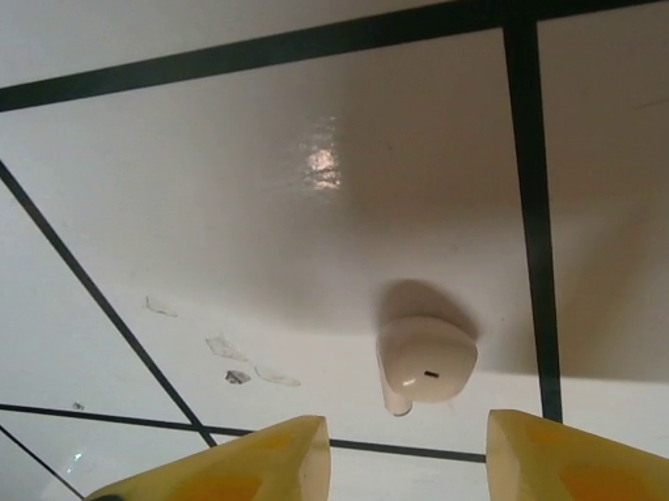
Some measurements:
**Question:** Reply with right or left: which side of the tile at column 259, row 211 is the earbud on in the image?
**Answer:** Right.

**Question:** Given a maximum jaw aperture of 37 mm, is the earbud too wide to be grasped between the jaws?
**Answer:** No.

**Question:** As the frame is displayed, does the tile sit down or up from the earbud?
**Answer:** Up.

